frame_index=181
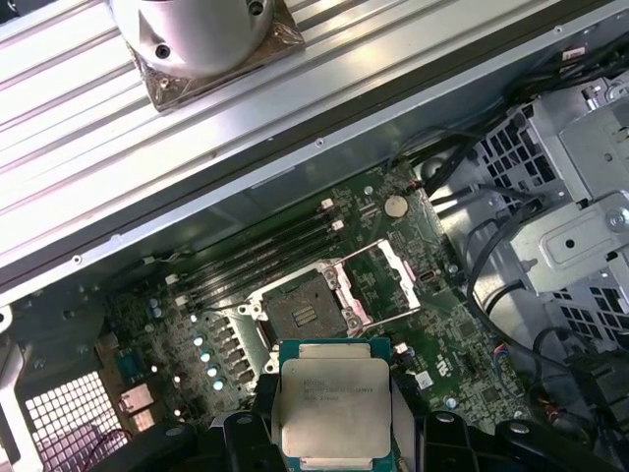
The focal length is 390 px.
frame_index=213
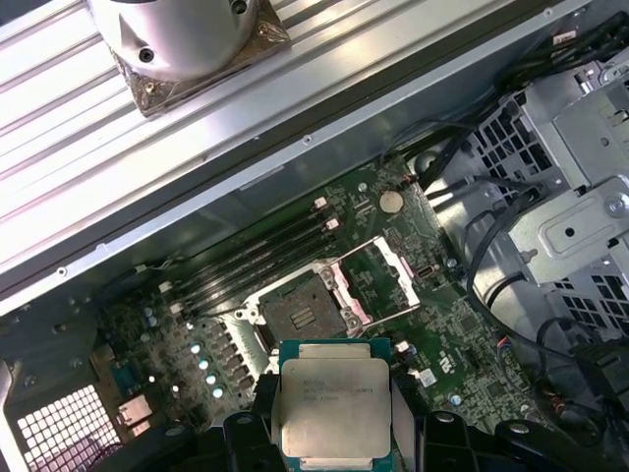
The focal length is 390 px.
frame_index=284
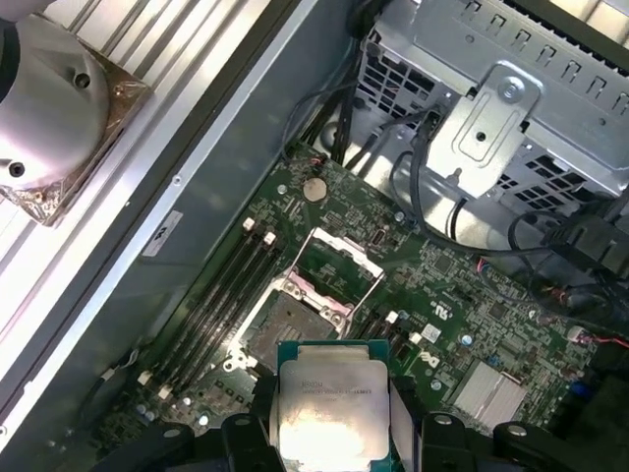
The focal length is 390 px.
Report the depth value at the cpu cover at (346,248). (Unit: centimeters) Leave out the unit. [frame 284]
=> 27.7
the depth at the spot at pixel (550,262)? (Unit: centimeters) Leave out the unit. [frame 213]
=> 25.3
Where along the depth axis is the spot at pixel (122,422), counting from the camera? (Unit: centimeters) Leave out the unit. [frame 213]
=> 30.1
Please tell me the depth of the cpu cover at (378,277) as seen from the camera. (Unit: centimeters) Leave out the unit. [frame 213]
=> 33.5
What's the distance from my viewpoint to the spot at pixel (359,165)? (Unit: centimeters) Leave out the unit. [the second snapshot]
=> 33.9
